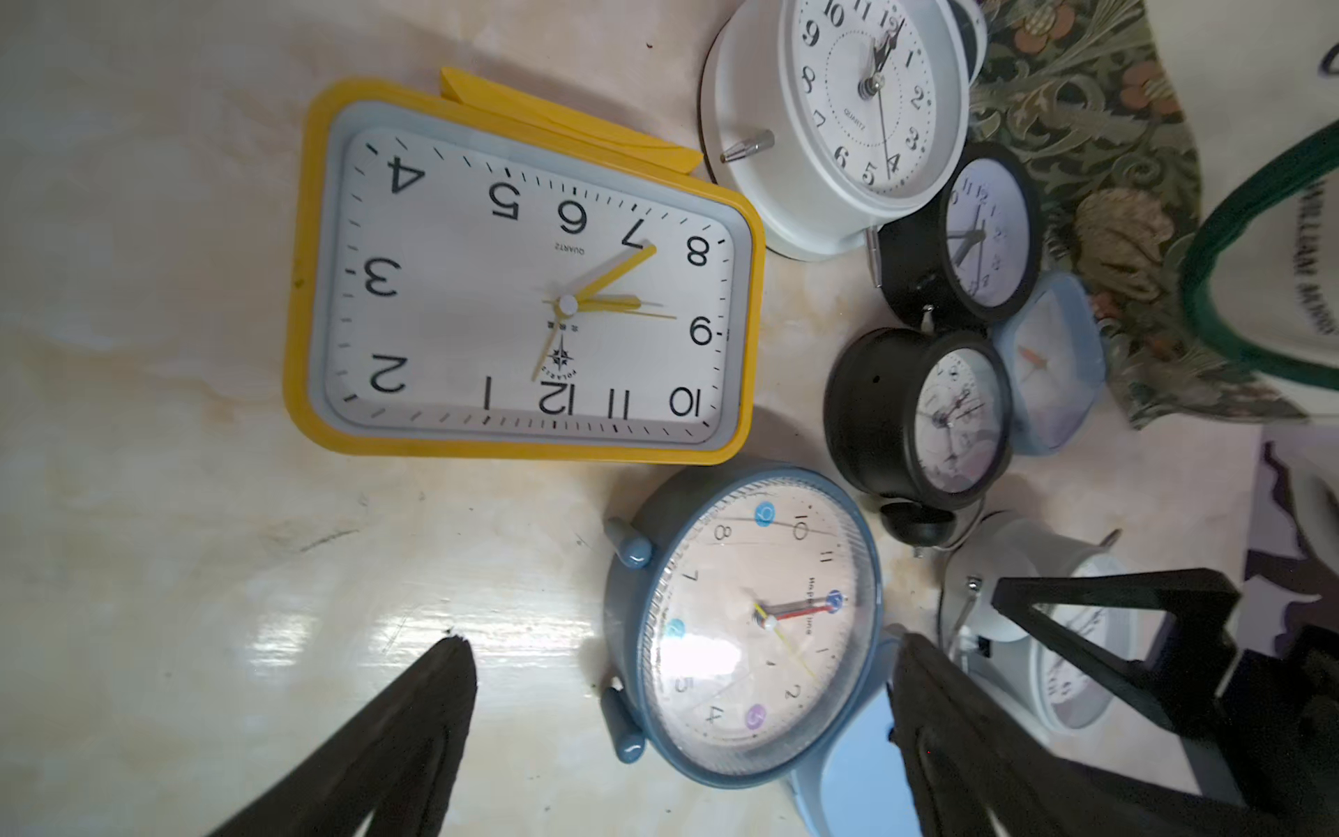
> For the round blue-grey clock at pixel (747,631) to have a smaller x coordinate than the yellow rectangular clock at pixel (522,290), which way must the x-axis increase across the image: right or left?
left
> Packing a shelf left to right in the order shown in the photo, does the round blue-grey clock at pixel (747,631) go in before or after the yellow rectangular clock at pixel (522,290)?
after
